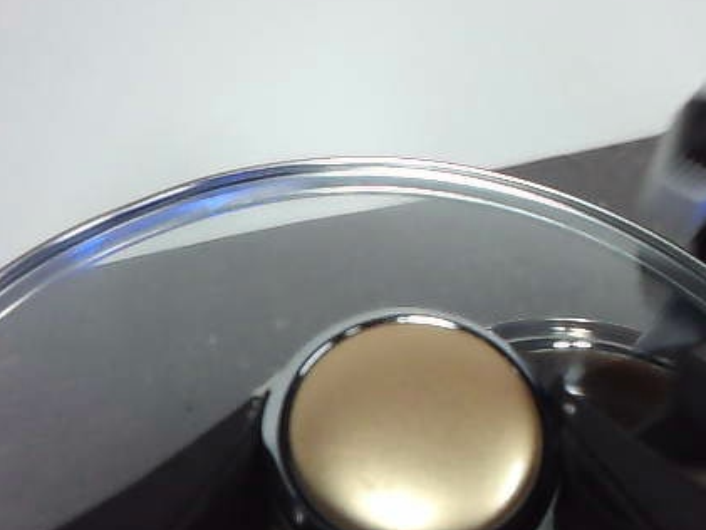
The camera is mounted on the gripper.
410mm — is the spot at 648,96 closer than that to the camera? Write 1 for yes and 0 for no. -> 0
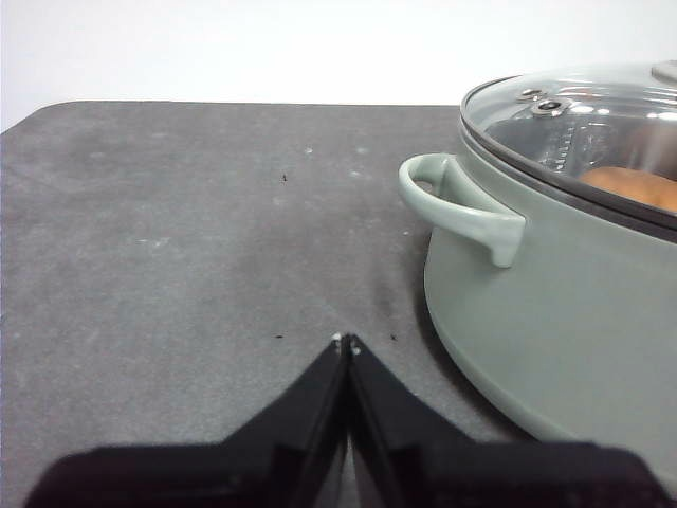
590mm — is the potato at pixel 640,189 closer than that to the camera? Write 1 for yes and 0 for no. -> 1
